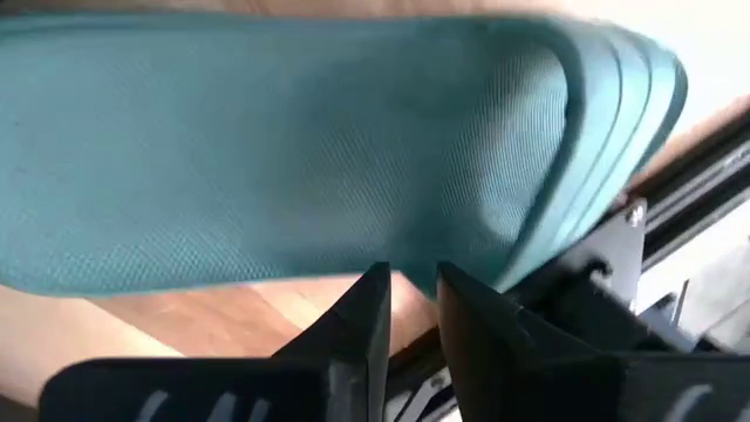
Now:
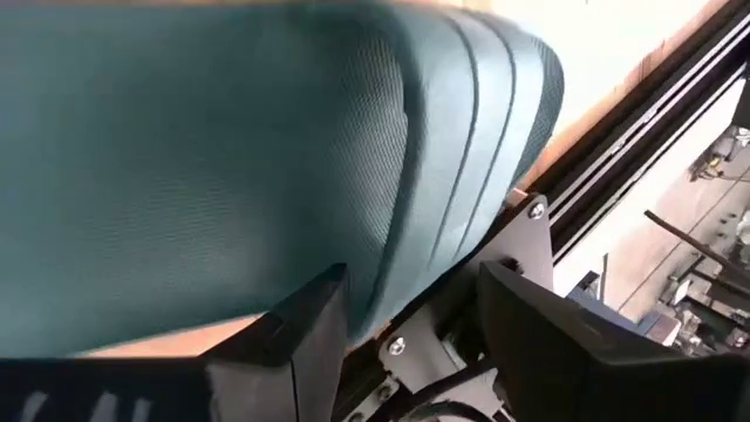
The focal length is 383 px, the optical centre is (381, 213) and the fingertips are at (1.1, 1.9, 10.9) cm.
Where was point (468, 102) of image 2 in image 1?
[612, 110]
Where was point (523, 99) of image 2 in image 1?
[653, 108]
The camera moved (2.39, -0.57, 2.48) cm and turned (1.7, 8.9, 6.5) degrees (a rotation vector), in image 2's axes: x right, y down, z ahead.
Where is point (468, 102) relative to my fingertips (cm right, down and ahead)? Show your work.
Same point in image 1: (612, 110)
Lens distortion: small
With the camera's turn undone = (612, 110) rotated by (-1.7, -8.9, -6.5) degrees = (525, 109)
Disparity in x = 525 - 468 = 57 px
Pixels from centre = 525 - 381 = 144 px
Depth = (focal length * move right - pixels from centre * move ahead) / disparity = (383 * 2.39 - 144 * 2.48) / 57 = (915.37 - 357.12) / 57 = 558.25 / 57 = 9.8 cm
Right of the camera = (x - centre x) * depth / focal length = (468 - 381) * 9.8 / 383 = 2.2 cm
Down from the camera = (y - centre y) * depth / focal length = (102 - 213) * 9.8 / 383 = -2.8 cm
Offset = (right, down, depth) - fingertips = (2.2, -2.8, 9.8) - (1.1, 1.9, 10.9) = (1.1, -4.7, -1.1) cm
Between the fingers? no
